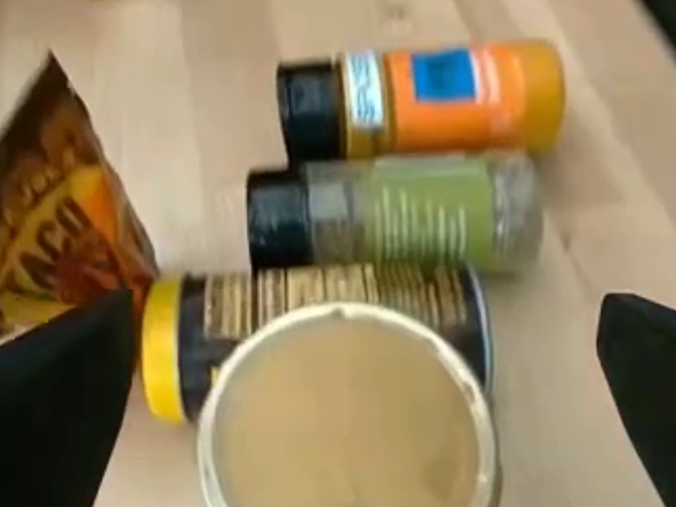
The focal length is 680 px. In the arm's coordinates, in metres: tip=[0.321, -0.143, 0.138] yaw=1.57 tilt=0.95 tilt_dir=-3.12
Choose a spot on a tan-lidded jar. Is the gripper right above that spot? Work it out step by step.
Tan-lidded jar: pixel (350, 472)
Spot straight below the gripper: (345, 394)
Gap right in the image ≈ 0.000 m
Gap up in the image ≈ -0.015 m
Image right, in the arm's axes = (cos(yaw), sin(yaw)) = (cos(1.57), sin(1.57)) = (0.001, 1.000)
Image up, in the arm's axes = (-sin(yaw), cos(yaw)) = (-1.000, 0.001)
Move = gap right × image right + gap up × image up = 0.000 × (0.001, 1.000) + (-0.015) × (-1.000, 0.001) = (0.015, 0.000) m
Target = tip + move = (0.321, -0.143) + (0.015, 0.000) = (0.336, -0.143) m
Length of the move = √(0.015² + 0.000²) = 0.015 m
Lined up (within 0.02 m)? 0.015 < 0.02, so yes
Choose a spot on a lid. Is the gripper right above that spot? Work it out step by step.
Lid: pixel (308, 78)
Spot straight below the gripper: (345, 394)
Gap right in the image ≈ -0.006 m
Gap up in the image ≈ 0.150 m
Image right, in the arm's axes = (cos(yaw), sin(yaw)) = (cos(1.57), sin(1.57)) = (0.001, 1.000)
Image up, in the arm's axes = (-sin(yaw), cos(yaw)) = (-1.000, 0.001)
Move = gap right × image right + gap up × image up = -0.006 × (0.001, 1.000) + 0.150 × (-1.000, 0.001) = (-0.150, -0.006) m
Target = tip + move = (0.321, -0.143) + (-0.150, -0.006) = (0.171, -0.149) m
Length of the move = √((-0.150)² + (-0.006)²) = 0.150 m
Lined up (within 0.02 m)? 0.150 ≥ 0.02, so no
